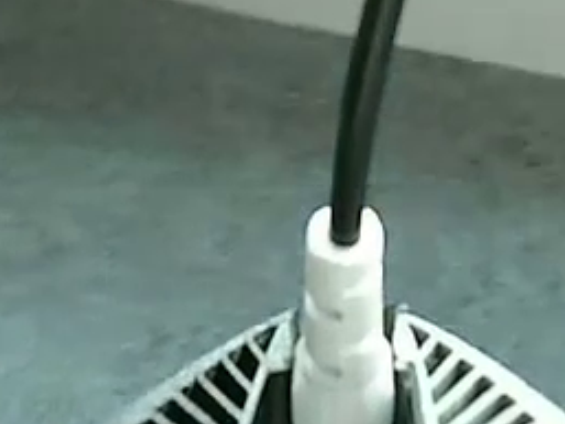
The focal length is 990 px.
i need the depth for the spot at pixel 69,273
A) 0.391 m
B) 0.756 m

A

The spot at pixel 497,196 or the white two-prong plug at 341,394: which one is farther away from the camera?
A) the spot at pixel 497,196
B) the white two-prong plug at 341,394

A

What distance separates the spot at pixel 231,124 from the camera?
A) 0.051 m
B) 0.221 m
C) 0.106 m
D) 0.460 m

D

